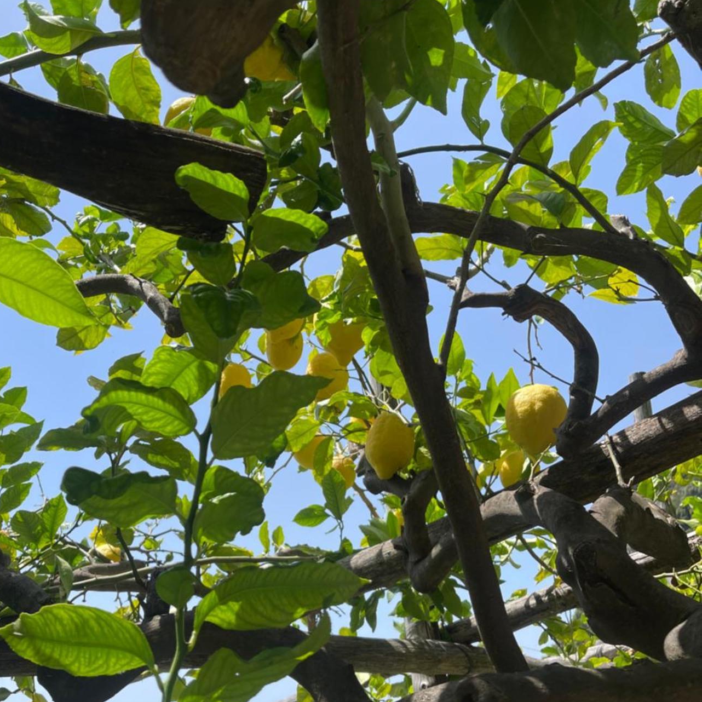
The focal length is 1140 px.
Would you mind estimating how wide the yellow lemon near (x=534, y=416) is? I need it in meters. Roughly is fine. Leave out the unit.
0.08

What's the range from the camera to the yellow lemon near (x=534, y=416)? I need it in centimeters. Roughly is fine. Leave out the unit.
150

